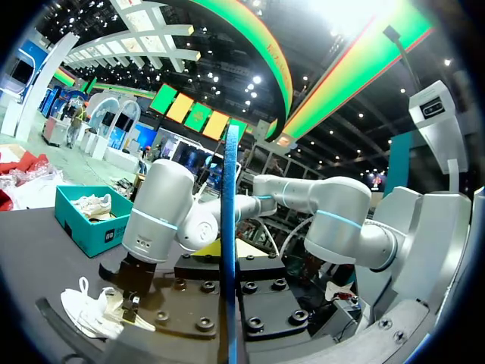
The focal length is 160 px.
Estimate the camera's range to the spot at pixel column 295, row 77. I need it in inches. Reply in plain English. The estimated depth of the spot at pixel column 295, row 77 from the camera is 172.4 inches.
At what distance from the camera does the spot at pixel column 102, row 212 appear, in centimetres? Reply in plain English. Looking through the camera, the spot at pixel column 102, row 212 is about 54.8 centimetres away.
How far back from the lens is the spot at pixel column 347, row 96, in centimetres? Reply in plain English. Looking through the camera, the spot at pixel column 347, row 96 is about 323.4 centimetres away.
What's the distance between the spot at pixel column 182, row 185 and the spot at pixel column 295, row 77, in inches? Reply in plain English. A string stretched from the spot at pixel column 182, row 185 to the spot at pixel column 295, row 77 would measure 228.2 inches.
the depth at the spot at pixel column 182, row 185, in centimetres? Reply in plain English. The z-distance from the camera to the spot at pixel column 182, row 185 is 27.7 centimetres.
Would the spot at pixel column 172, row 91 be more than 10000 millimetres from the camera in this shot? no
